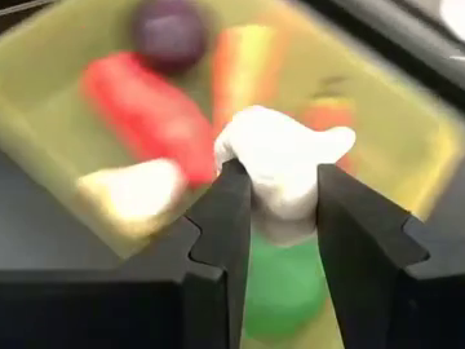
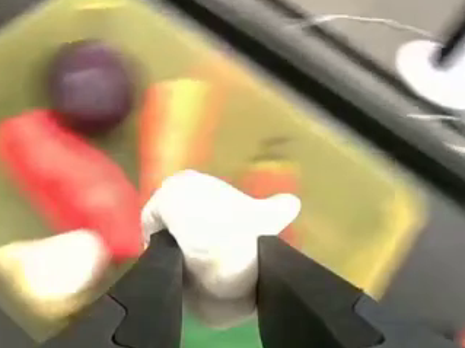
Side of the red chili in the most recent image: left.
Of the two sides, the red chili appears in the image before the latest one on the left.
